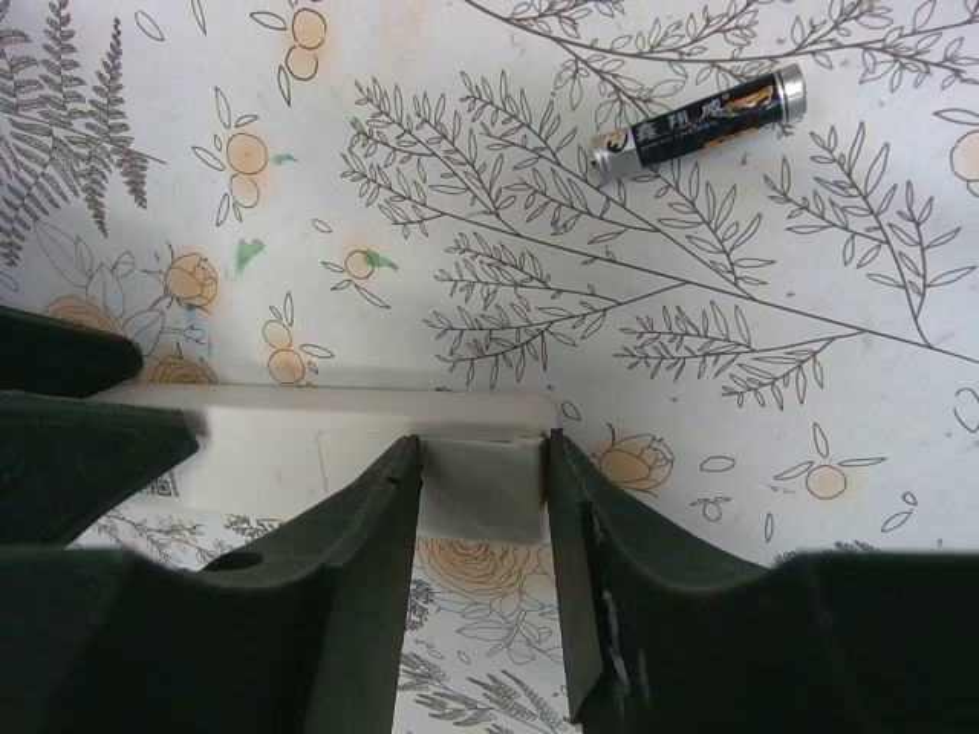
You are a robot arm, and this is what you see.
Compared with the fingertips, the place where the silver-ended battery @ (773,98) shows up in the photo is higher.
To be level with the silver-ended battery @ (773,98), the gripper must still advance 4 centimetres.
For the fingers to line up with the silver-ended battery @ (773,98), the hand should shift 6 centimetres right.
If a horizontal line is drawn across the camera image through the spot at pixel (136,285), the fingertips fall below it.
